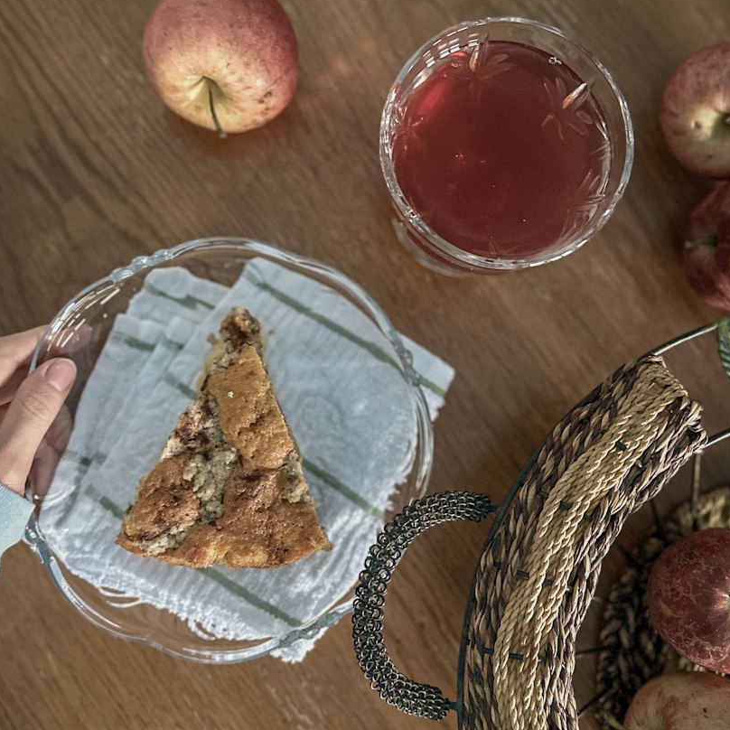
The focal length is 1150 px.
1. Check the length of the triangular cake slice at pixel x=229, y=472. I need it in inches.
Approximately 4.3 in.
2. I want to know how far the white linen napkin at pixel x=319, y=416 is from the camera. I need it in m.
Approximately 0.520 m.
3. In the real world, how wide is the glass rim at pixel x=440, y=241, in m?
Approximately 0.105 m.
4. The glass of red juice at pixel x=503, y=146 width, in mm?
Approximately 106 mm.
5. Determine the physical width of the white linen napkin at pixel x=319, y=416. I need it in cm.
Approximately 17.2 cm.
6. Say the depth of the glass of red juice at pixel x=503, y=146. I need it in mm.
Approximately 484 mm.
